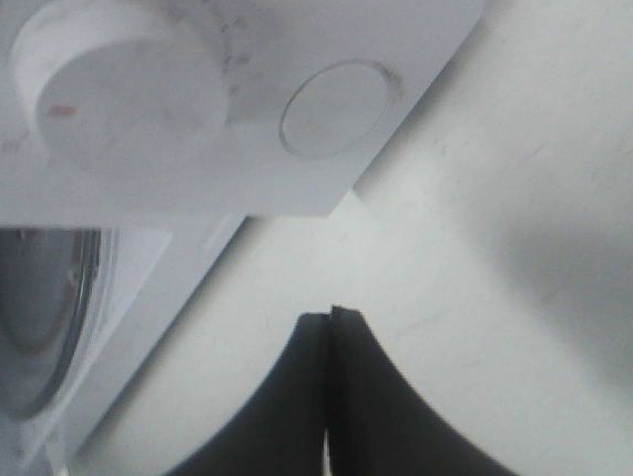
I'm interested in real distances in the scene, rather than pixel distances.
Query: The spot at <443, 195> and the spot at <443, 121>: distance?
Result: Roughly 2.5 cm in a straight line.
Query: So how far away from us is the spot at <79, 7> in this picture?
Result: I'd estimate 9.8 cm.
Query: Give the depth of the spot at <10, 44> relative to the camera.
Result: 10.1 cm, roughly.
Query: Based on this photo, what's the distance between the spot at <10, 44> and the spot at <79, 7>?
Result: Approximately 1.5 cm.
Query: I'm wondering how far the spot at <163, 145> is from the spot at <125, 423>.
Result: Looks like 30.1 cm.
